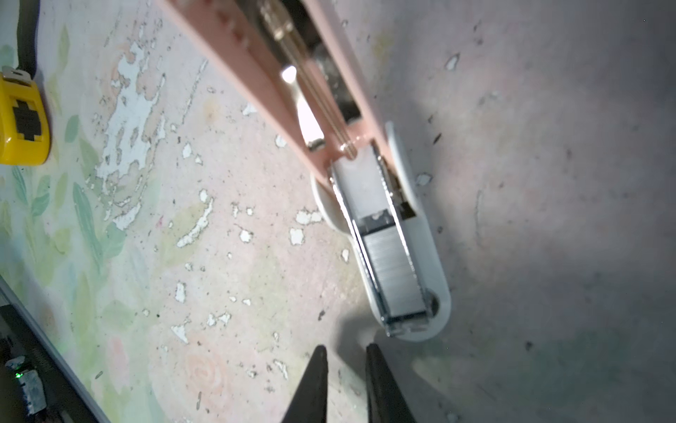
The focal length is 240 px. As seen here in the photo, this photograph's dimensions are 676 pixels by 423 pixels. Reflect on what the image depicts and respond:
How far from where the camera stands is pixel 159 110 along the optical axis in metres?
0.137

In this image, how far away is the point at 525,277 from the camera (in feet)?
0.245

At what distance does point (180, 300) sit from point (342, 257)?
11.2 centimetres

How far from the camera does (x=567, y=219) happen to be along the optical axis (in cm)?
7.0

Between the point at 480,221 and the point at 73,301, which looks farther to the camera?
the point at 73,301

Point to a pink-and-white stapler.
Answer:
(399, 234)

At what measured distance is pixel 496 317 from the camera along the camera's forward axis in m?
0.079

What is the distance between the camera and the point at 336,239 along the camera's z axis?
9.9 centimetres

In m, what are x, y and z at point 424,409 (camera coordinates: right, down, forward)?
(0.031, 0.067, 0.091)

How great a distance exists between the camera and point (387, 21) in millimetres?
84

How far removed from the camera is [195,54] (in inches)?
4.80

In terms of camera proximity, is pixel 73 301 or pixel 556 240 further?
pixel 73 301

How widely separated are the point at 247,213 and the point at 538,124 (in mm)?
117

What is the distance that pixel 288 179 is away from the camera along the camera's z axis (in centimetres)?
10.6

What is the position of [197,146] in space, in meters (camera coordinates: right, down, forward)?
(-0.078, -0.037, 0.127)

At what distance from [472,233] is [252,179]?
0.096 m

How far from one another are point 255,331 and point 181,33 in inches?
5.89

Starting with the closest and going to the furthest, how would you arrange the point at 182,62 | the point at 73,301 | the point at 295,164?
the point at 295,164
the point at 182,62
the point at 73,301
